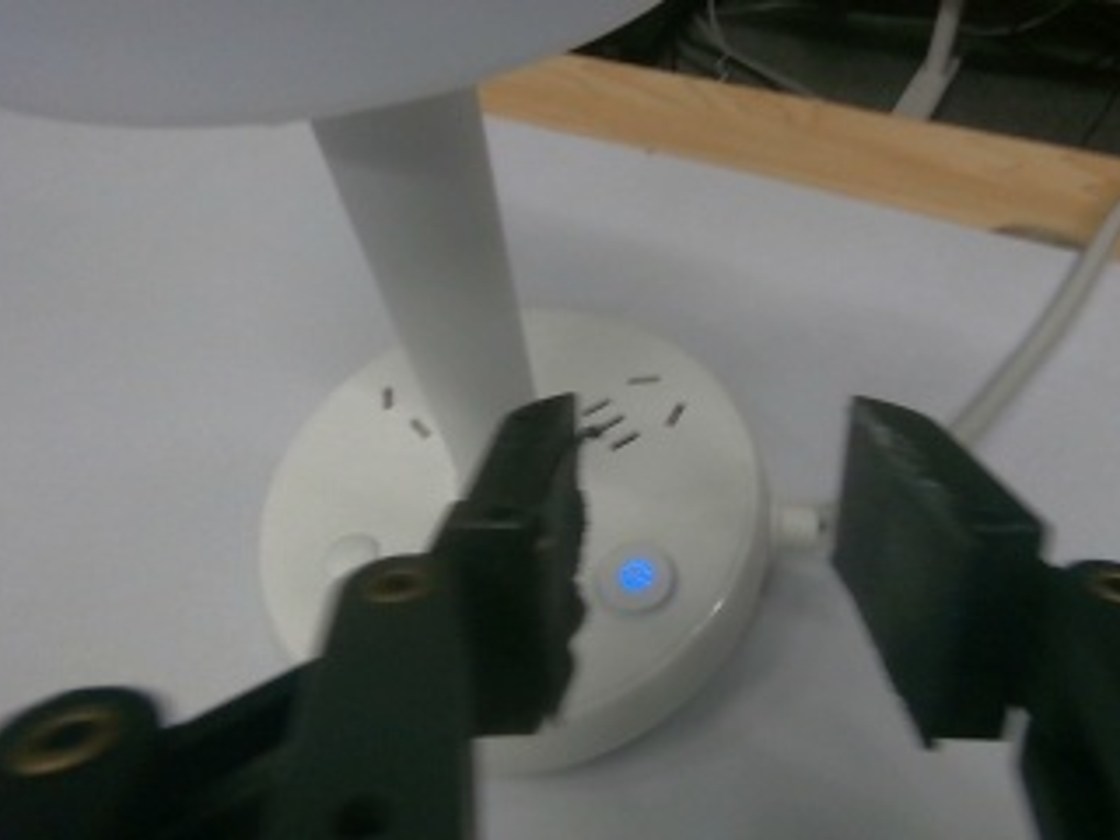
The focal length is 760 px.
range to the round button: 6 inches
